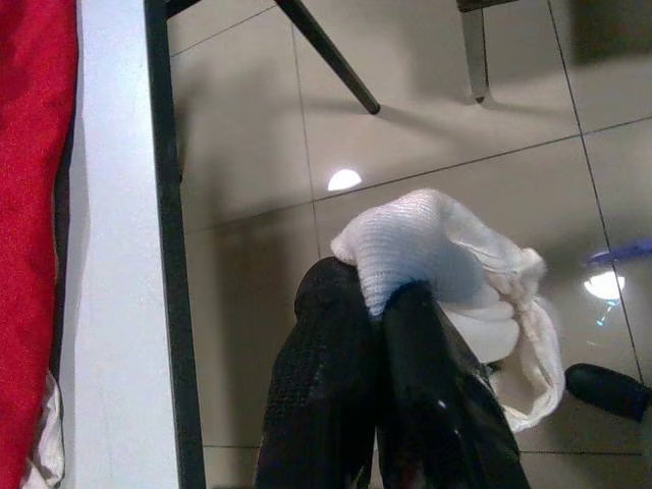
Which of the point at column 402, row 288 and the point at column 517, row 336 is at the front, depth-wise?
That would be the point at column 402, row 288.
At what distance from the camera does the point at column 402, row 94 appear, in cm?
89.3 centimeters from the camera.
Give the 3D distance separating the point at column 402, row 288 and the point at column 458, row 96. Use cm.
About 87.1 centimeters, straight-line.
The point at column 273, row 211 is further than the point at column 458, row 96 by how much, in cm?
Depth difference is 18.4 centimeters.
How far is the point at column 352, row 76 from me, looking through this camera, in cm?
About 80.1 centimeters.
